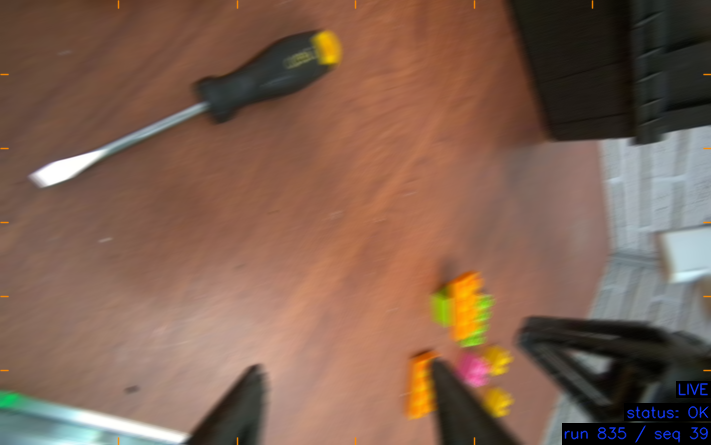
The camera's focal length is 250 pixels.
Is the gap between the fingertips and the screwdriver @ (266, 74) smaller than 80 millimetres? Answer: no
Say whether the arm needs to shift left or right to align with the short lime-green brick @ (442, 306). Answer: right
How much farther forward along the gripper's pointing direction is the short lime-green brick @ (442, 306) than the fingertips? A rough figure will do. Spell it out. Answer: one hundred forty-five millimetres
